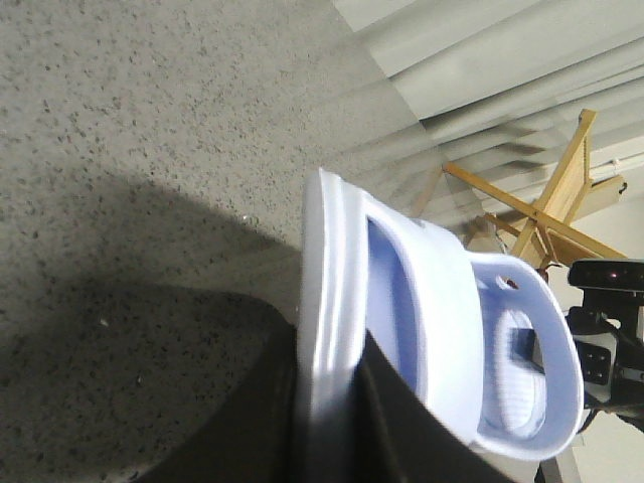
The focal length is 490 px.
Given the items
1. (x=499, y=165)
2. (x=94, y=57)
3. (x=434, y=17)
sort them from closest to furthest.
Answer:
(x=94, y=57) < (x=434, y=17) < (x=499, y=165)

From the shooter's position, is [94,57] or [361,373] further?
[94,57]

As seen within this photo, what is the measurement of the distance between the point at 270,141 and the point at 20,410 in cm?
22.6

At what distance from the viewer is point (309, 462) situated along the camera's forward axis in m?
0.087

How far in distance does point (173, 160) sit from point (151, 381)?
0.334 feet

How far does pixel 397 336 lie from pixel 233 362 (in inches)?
4.21

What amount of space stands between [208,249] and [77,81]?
0.091 m

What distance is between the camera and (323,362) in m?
0.093

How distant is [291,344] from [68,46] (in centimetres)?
16.5

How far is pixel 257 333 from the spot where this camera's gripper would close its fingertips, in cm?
14.7

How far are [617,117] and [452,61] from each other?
1.742 feet

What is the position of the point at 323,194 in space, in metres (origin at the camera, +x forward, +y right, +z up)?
(0.118, 0.000, 0.006)

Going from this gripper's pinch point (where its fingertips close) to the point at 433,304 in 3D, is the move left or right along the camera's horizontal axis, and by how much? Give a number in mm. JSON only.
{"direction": "right", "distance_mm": 34}

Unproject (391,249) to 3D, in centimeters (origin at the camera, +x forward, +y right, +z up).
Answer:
(15.6, 2.2, -0.9)

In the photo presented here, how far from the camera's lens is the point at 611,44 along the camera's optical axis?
791 mm

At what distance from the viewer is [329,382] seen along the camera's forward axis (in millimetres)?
92

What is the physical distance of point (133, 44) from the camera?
0.767 feet

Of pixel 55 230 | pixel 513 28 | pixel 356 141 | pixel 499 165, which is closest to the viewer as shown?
pixel 55 230

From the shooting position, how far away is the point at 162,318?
0.659 feet

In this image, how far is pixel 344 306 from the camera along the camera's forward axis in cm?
9.9

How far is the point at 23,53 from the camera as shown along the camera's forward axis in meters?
0.177

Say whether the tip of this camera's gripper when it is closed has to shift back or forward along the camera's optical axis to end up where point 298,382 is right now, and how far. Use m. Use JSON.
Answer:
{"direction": "back", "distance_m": 0.023}

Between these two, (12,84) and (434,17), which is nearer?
(12,84)

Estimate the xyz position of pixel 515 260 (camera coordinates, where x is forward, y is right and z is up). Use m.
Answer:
(0.249, 0.097, -0.019)

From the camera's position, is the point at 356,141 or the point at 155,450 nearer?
the point at 155,450

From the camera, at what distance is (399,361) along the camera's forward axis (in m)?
0.151

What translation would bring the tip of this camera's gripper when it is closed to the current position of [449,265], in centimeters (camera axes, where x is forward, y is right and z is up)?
(5.4, 4.4, 1.8)
